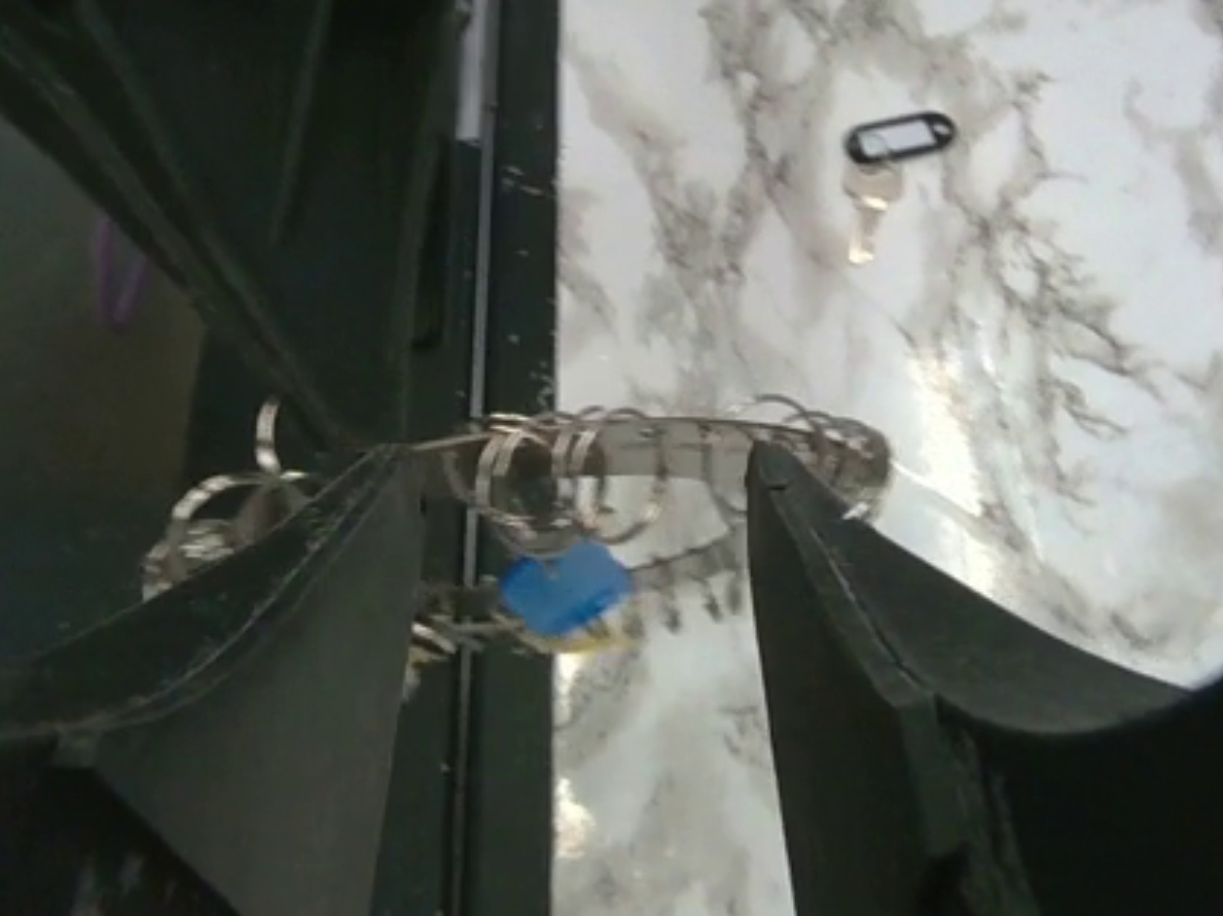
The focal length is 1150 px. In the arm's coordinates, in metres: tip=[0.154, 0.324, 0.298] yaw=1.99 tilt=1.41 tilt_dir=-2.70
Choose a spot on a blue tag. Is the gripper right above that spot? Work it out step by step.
Blue tag: pixel (556, 596)
Spot straight below the gripper: (739, 792)
Offset right in the image ~ -0.020 m
Offset up in the image ~ 0.007 m
Image right, in the arm's axes = (cos(yaw), sin(yaw)) = (cos(1.99), sin(1.99)) = (-0.407, 0.913)
Image up, in the arm's axes = (-sin(yaw), cos(yaw)) = (-0.913, -0.407)
Move = offset right * image right + offset up * image up = -0.020 * (-0.407, 0.913) + 0.007 * (-0.913, -0.407) = (0.002, -0.021) m
New position = tip + move = (0.154, 0.324) + (0.002, -0.021) = (0.156, 0.303) m
Distance to move = sqrt(0.002**2 + (-0.021)**2) = 0.021 m
Lined up (within 0.02 m)? 0.021 >= 0.02, so no
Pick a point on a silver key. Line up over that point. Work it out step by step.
Silver key: pixel (874, 188)
Spot straight below the gripper: (739, 792)
Offset right in the image ~ 0.074 m
Offset up in the image ~ 0.241 m
Image right, in the arm's axes = (cos(yaw), sin(yaw)) = (cos(1.99), sin(1.99)) = (-0.407, 0.913)
Image up, in the arm's axes = (-sin(yaw), cos(yaw)) = (-0.913, -0.407)
Move = offset right * image right + offset up * image up = 0.074 * (-0.407, 0.913) + 0.241 * (-0.913, -0.407) = (-0.250, -0.031) m
New position = tip + move = (0.154, 0.324) + (-0.250, -0.031) = (-0.096, 0.293) m
Distance to move = sqrt((-0.250)**2 + (-0.031)**2) = 0.252 m
Lined up to begin with (within 0.02 m)? 0.252 >= 0.02, so no
